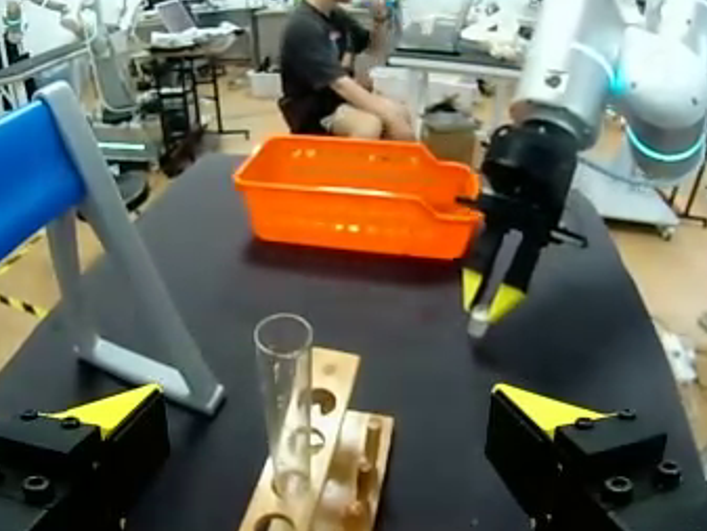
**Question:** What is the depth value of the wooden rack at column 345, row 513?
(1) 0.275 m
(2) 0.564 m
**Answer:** 1

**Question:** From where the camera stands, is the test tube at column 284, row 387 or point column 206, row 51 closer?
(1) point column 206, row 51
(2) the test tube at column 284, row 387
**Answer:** 2

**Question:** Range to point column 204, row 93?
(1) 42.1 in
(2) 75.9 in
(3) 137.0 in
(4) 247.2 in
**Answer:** 3

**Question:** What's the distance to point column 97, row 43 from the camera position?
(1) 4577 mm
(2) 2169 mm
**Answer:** 2

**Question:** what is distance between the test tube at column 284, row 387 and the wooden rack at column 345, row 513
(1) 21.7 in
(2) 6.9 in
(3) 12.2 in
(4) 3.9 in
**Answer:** 2

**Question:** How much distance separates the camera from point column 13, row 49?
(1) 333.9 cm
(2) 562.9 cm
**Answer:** 1

